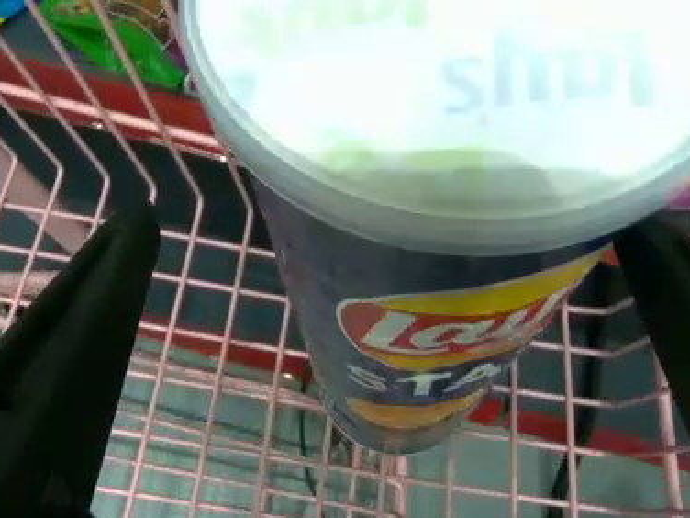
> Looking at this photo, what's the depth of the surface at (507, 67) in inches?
2.7
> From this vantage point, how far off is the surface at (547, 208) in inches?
2.5
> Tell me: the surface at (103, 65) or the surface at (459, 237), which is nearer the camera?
surface at (459, 237)
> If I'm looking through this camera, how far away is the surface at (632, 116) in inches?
2.6
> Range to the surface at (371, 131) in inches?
2.6
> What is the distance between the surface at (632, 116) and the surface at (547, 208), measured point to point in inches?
0.6
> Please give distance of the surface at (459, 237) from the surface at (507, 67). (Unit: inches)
0.8
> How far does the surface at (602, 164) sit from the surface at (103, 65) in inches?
15.7
